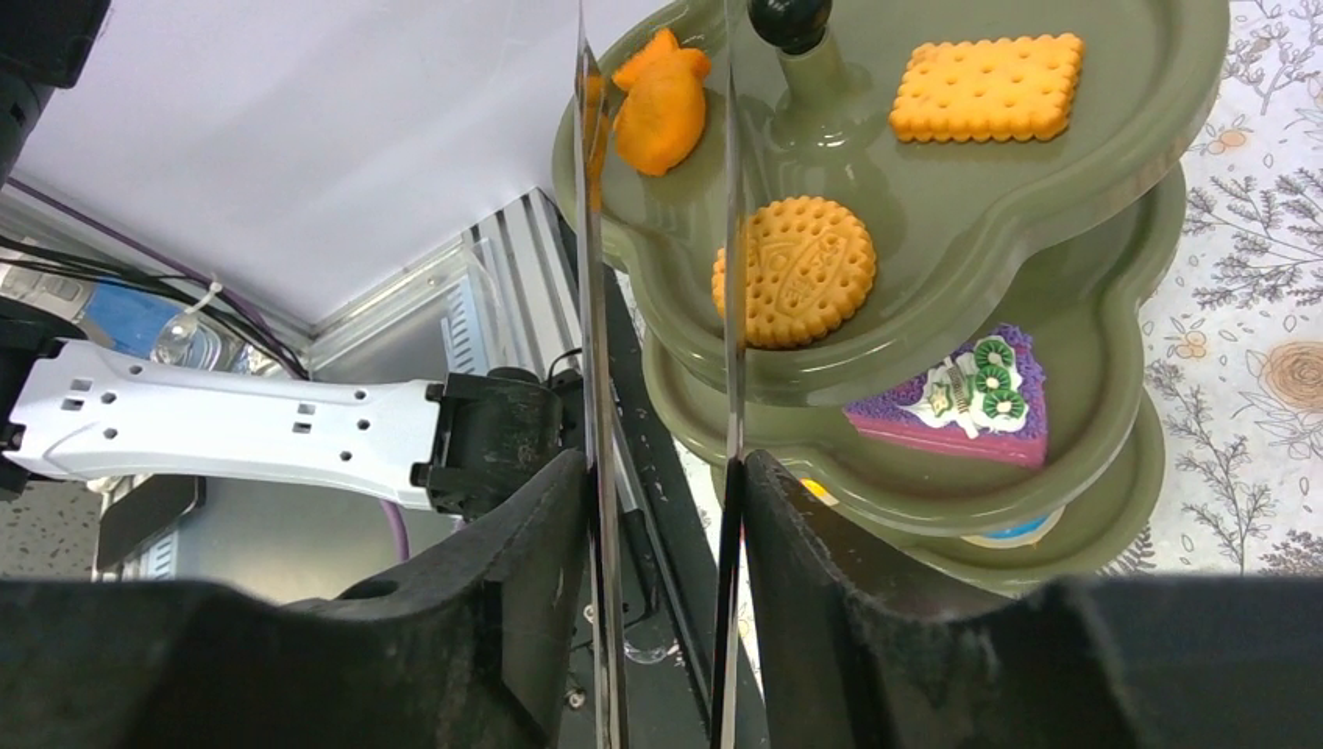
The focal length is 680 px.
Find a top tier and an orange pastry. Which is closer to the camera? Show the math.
Top tier: pixel (1124, 156), depth ≈ 16.5 cm
Orange pastry: pixel (662, 108), depth ≈ 23.1 cm
Comparison: 16.5 < 23.1
Closer: top tier
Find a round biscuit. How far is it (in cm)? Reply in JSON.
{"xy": [796, 269], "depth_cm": 19.1}
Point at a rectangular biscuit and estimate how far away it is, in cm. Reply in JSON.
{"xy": [986, 85], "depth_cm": 19.0}
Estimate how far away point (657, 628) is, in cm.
42.9
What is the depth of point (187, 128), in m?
0.498
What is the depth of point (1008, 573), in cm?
35.2
